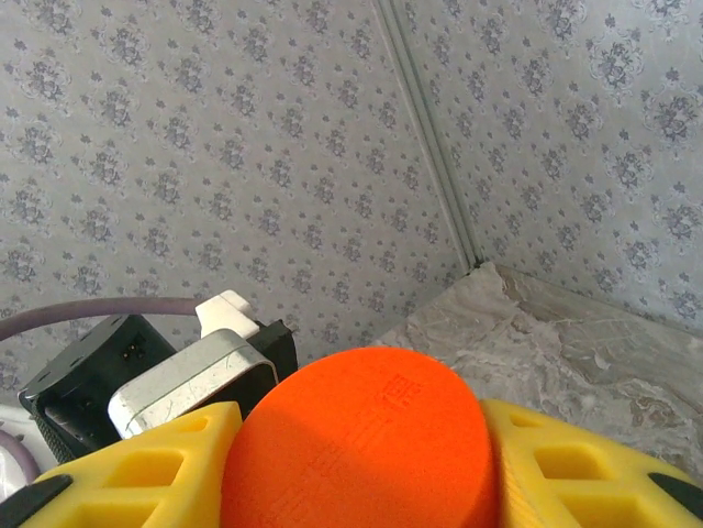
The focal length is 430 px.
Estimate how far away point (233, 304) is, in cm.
16.1
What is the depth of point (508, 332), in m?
0.710
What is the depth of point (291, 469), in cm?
7.5
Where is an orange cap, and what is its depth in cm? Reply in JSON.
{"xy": [371, 439], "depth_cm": 7.8}
